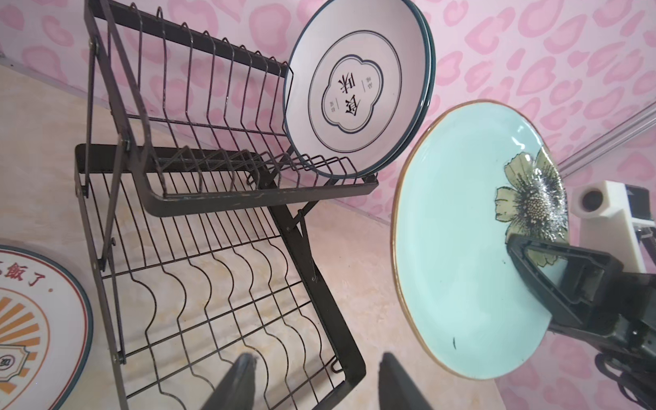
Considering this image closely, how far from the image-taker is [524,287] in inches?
9.55

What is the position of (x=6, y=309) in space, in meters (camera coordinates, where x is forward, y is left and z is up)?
(0.254, 0.326, -0.099)

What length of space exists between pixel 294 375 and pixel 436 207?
328 mm

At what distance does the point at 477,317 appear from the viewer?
220 mm

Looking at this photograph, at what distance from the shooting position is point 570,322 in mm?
228

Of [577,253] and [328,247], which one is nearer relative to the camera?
[577,253]

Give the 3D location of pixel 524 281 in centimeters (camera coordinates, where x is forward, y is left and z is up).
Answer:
(24.2, -17.2, -6.3)

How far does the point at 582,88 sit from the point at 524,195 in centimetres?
56.2

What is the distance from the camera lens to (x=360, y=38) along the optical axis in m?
0.328

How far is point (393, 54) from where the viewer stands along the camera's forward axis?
303 mm

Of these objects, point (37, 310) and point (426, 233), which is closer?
point (426, 233)

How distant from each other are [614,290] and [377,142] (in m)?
0.239

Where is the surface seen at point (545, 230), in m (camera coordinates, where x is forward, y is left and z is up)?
(0.250, -0.194, -0.022)

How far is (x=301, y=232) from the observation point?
49.5cm

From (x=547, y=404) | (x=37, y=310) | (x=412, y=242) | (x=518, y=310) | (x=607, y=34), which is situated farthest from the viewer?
(x=547, y=404)

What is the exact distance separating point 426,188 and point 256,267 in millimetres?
339

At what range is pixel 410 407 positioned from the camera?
6.8cm

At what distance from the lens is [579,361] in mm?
632

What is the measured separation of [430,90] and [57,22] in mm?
552

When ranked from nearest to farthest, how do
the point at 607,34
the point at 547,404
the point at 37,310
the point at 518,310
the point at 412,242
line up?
the point at 412,242 < the point at 518,310 < the point at 37,310 < the point at 607,34 < the point at 547,404

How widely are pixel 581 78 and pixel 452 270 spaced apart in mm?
639

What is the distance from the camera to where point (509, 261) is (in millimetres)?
241
